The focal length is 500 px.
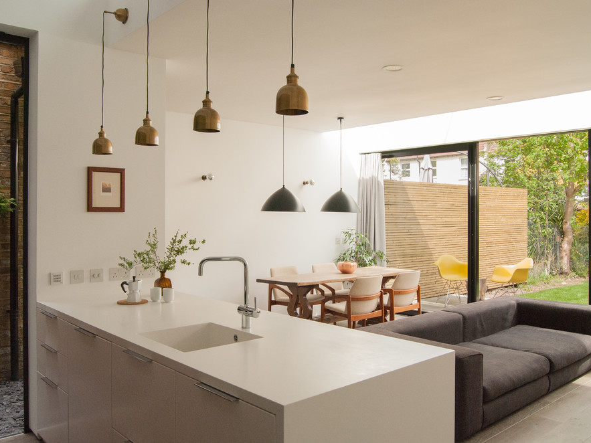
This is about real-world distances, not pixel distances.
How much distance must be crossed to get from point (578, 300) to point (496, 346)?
7.26 feet

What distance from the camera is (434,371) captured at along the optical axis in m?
2.01

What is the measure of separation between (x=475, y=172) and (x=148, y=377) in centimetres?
573

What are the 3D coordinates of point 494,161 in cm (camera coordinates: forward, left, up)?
(675, -269, 81)

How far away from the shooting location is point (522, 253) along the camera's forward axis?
6511mm

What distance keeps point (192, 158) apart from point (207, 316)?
375cm

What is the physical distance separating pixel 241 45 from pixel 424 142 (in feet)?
13.8

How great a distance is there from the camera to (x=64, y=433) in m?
2.95

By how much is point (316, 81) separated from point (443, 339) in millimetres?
2534

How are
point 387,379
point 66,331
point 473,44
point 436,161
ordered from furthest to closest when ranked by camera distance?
point 436,161, point 473,44, point 66,331, point 387,379

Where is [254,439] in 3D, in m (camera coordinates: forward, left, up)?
(1.57, 0.13, -0.68)

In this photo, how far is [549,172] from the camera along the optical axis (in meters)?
6.21

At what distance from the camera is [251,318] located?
9.03 ft

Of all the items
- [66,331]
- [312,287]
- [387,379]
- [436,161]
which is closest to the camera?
[387,379]

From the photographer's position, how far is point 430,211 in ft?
24.7

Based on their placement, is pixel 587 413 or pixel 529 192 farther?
pixel 529 192

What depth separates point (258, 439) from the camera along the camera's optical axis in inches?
61.0

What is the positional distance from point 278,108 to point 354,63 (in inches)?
87.3

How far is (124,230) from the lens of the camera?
3733 mm

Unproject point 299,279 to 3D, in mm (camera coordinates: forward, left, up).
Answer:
(5973, -48, -686)

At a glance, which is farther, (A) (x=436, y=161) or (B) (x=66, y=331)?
(A) (x=436, y=161)

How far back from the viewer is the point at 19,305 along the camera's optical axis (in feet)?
11.7
